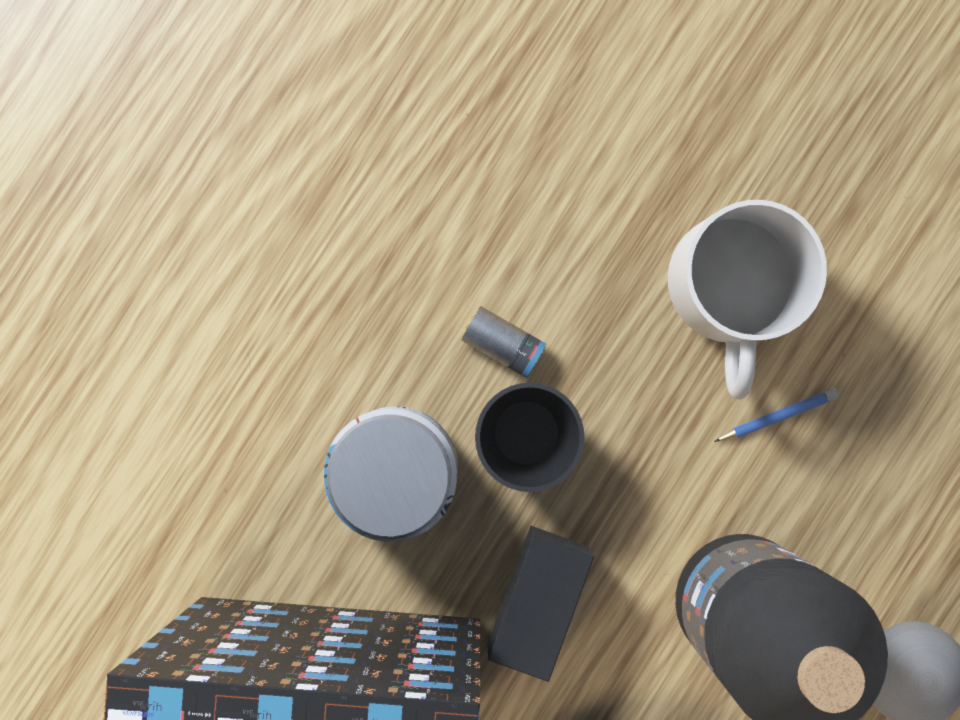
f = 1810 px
The cup at (529,437) or the bottle at (781,631): which one is nearer the camera? bottle
How far does the camera sit from the box at (300,665)? Answer in inches. Digits only. 37.8
From where this photo was taken, how far away is point (324,666)? Answer in inches. Digits only. 37.9
